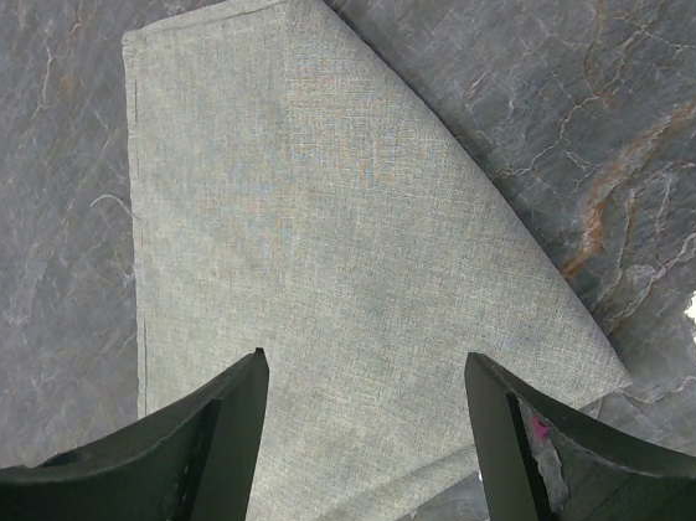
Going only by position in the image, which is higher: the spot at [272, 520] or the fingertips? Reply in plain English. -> In the image, the fingertips appear higher than the spot at [272, 520].
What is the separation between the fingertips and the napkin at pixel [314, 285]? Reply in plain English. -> The distance from the fingertips to the napkin at pixel [314, 285] is 13.1 cm.
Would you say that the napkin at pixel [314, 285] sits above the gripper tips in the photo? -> Yes.
